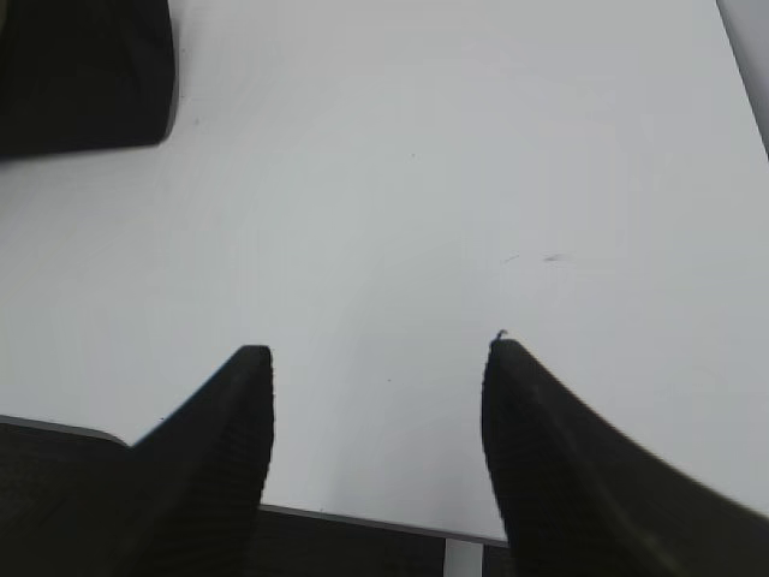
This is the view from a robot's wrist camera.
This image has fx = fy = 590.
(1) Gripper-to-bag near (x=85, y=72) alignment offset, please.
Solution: 0.182 m to the left; 0.029 m up
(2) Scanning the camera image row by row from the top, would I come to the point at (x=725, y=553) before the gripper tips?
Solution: no
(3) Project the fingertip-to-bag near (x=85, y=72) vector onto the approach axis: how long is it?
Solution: roughly 0.301 m
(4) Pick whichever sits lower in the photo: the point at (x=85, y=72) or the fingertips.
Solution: the fingertips
